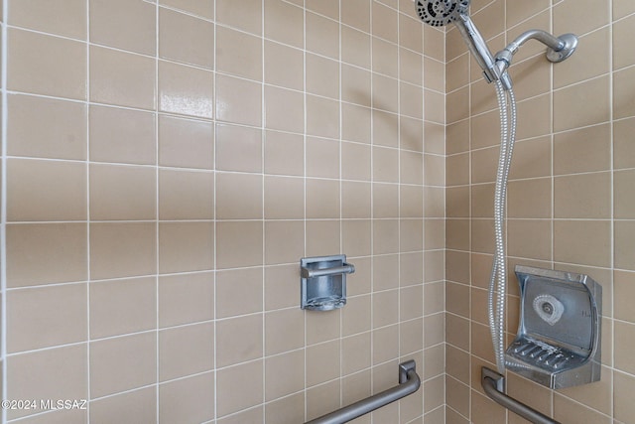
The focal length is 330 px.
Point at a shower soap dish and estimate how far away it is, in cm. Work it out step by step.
Location: (557, 328)
Edge pixels: (556, 271), (559, 387)
Size in pixels = sqrt((559 - 556)^2 + (387 - 271)^2) = 116 px
Actual size ≈ 22.8 cm
Distance from the camera = focal length * actual size / size in pixels = 330 * 22.8 / 116 = 64.9 cm
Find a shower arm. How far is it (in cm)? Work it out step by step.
Location: (543, 37)
Edge pixels: (496, 54), (576, 41)
Size in pixels = sqrt((576 - 496)^2 + (54 - 41)^2) = 81 px
Actual size ≈ 15.9 cm
Distance from the camera = focal length * actual size / size in pixels = 330 * 15.9 / 81 = 64.8 cm
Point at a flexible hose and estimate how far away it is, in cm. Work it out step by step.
Location: (499, 224)
Edge pixels: (499, 371), (501, 83)
Size in pixels = sqrt((501 - 499)^2 + (371 - 83)^2) = 288 px
Actual size ≈ 55.9 cm
Distance from the camera = focal length * actual size / size in pixels = 330 * 55.9 / 288 = 64.1 cm
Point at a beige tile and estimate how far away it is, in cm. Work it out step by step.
Location: (46, 253)
Edge pixels: (7, 257), (87, 248)
Size in pixels = sqrt((87 - 7)^2 + (257 - 248)^2) = 81 px
Actual size ≈ 12.3 cm
Distance from the camera = focal length * actual size / size in pixels = 330 * 12.3 / 81 = 50.1 cm
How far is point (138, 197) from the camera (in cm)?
55.4
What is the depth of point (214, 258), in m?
0.612
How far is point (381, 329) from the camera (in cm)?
79.5
